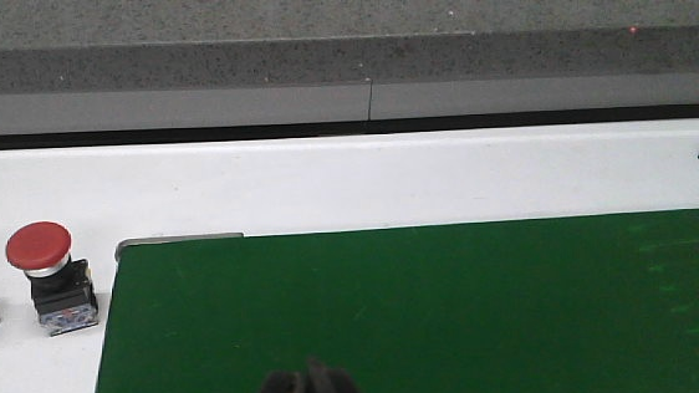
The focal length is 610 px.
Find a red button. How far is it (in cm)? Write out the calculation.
Pixel: (36, 245)
Opposite edges: (6, 245), (70, 245)
Span in pixels = 70 - 6 = 64 px
Physical span ~ 3.8 cm
Depth = focal length * physical span / span in pixels = 610 * 3.8 / 64 = 36.2 cm
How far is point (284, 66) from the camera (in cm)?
49.6
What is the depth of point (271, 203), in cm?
49.9
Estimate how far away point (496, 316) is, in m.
0.338
